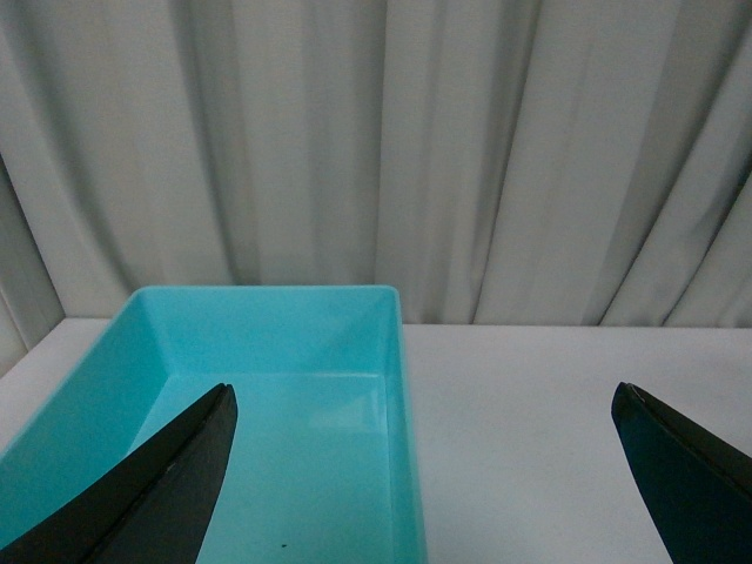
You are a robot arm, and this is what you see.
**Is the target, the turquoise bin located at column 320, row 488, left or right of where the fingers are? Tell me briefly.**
Left.

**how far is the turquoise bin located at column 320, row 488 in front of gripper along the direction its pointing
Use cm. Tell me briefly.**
16.3 cm forward.

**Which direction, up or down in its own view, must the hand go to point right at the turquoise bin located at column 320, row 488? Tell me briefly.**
I'd say down.

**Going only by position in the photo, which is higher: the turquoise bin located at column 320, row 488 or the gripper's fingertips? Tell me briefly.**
The gripper's fingertips are higher in the photo.

